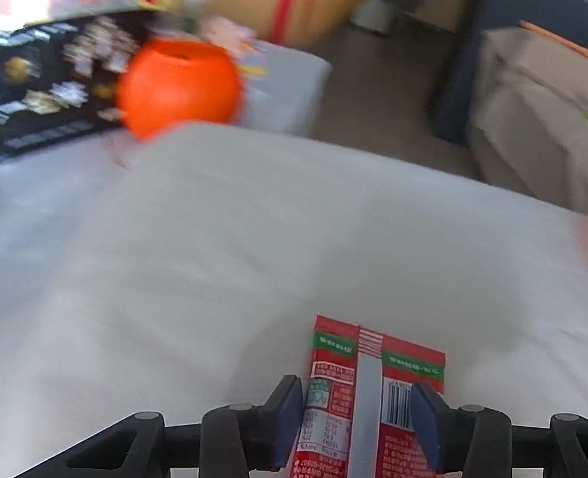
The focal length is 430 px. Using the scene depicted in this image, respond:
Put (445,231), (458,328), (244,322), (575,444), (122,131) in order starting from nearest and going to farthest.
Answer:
(575,444) < (244,322) < (458,328) < (445,231) < (122,131)

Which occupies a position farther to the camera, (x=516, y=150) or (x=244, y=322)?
(x=516, y=150)

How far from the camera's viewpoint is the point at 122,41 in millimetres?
489

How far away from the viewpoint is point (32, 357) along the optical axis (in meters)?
0.165

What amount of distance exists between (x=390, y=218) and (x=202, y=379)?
170 millimetres

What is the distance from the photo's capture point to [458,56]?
1.683m

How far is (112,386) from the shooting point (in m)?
0.153

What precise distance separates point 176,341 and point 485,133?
159.4 centimetres

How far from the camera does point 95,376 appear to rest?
0.155 m

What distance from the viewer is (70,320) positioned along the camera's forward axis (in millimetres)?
178

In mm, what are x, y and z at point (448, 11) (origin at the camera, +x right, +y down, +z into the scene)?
(946, -1523, 2416)

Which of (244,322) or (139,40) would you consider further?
(139,40)

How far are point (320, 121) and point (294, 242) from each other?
156.5 centimetres

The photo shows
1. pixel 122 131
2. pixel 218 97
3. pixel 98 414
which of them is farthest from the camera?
pixel 122 131

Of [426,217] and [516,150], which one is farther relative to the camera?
[516,150]

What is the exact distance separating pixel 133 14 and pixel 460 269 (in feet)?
1.630

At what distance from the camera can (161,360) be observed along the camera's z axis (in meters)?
0.166

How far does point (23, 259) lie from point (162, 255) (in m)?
0.227

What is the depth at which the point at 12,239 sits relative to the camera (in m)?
0.360

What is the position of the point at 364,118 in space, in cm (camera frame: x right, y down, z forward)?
(30.1, -54.3, 186.4)

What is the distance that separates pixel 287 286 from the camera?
21.4 cm

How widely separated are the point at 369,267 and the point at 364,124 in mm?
1668

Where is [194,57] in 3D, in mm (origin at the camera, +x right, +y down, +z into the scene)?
(-123, -215, 474)
